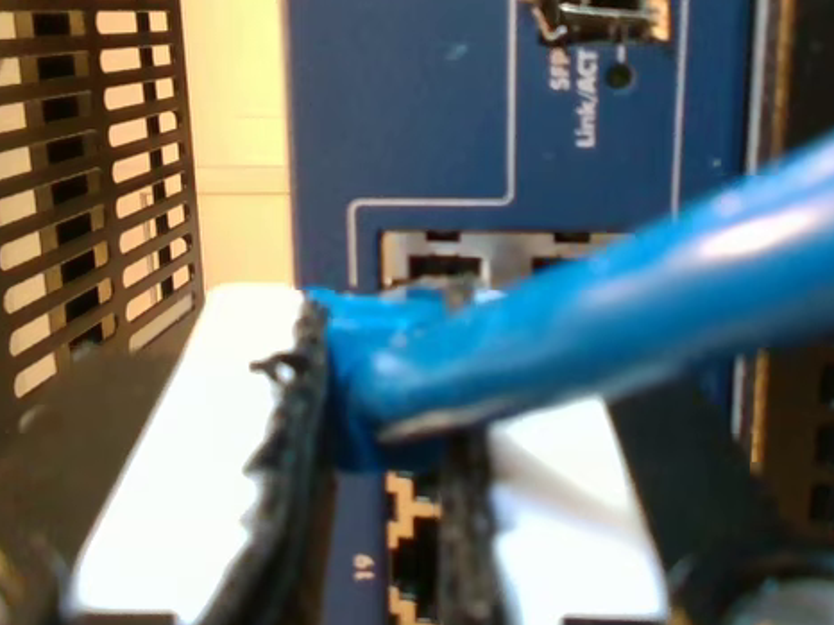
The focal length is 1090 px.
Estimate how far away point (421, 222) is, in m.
0.122
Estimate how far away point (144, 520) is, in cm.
7.3
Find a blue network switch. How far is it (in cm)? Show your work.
Location: (444, 122)
Opposite edges: (290, 89), (747, 89)
Apparent size = 747 − 290 = 457 px
Physical size ≈ 4.8 cm
Distance from the camera = focal length × physical size ÷ apparent size = 1090 × 4.8 ÷ 457 = 11.4 cm
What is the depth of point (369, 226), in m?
0.123
